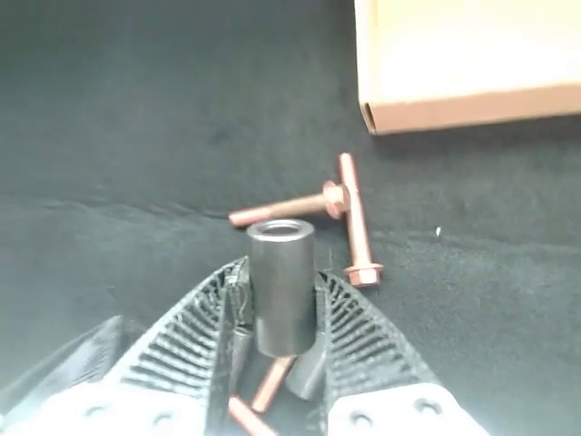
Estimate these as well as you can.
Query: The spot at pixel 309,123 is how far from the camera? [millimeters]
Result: 274 mm.
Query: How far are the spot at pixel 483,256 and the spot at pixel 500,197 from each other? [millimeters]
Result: 33 mm.
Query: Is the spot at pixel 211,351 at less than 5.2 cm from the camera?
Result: No.
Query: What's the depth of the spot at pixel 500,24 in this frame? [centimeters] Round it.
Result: 23 cm.
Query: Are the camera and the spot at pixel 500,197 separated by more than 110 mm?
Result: Yes.
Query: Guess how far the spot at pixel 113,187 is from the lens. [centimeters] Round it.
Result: 32 cm.
